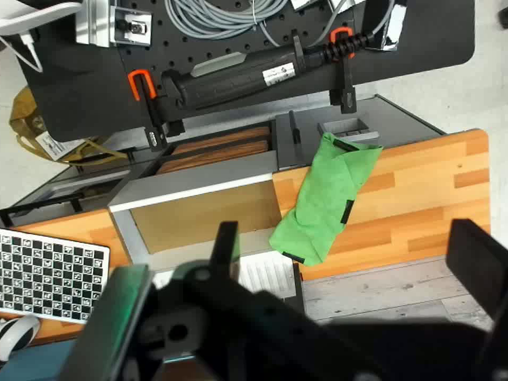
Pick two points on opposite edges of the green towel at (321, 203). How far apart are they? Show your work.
Real size ≈ 25.4 cm
Edge pixels: (294, 256), (353, 143)
Size in the image = √((353 - 294)² + (256 - 143)²) = 127 px
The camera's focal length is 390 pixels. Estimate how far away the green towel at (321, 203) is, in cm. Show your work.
Distance from the camera = focal length × real size / size in the image = 390 × 25.4 / 127 = 78.0 cm
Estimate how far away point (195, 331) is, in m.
0.114
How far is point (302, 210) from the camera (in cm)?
74.3
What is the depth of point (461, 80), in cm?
121.1
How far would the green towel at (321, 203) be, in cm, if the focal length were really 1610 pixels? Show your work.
Distance from the camera = focal length × real size / size in the image = 1610 × 25.4 / 127 = 322.0 cm
